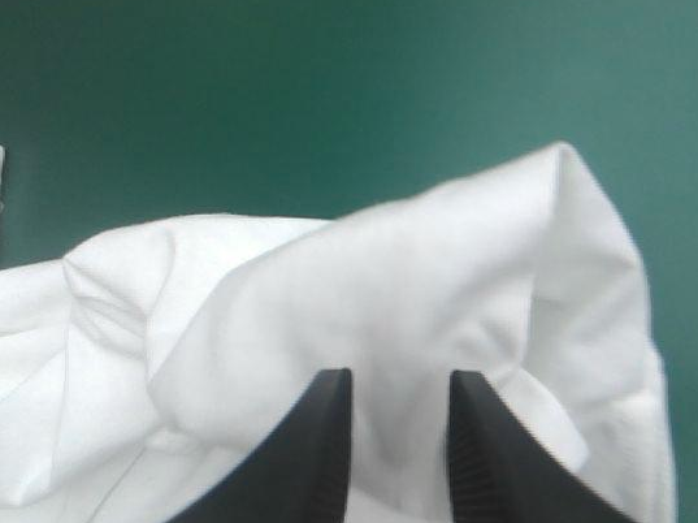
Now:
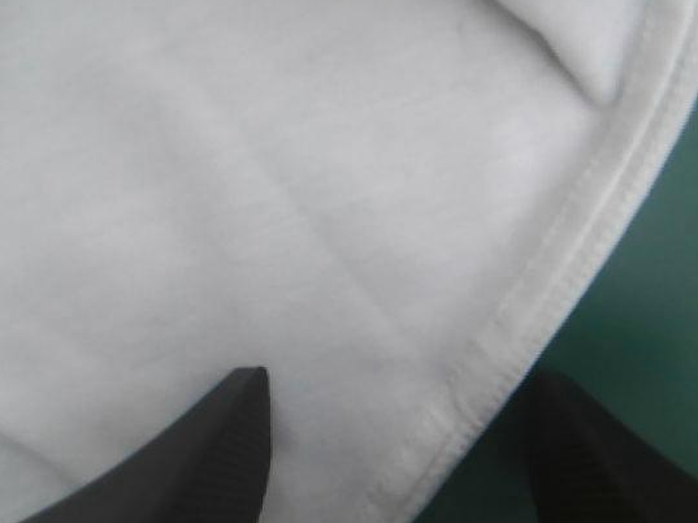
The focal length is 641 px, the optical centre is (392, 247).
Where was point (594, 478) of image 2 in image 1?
on the gripper
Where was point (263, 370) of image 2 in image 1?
on the gripper
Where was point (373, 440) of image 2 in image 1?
out of view
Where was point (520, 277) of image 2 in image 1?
out of view
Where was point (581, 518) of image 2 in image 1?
on the gripper
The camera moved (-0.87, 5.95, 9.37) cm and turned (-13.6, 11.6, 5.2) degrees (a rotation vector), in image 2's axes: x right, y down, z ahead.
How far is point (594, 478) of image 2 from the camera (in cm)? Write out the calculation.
Match in image 1: it moves with the camera, so can't triangulate
Estimated depth ≈ 8.9 cm
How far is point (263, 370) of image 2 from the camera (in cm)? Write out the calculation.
Match in image 1: it moves with the camera, so can't triangulate
Estimated depth ≈ 11.8 cm
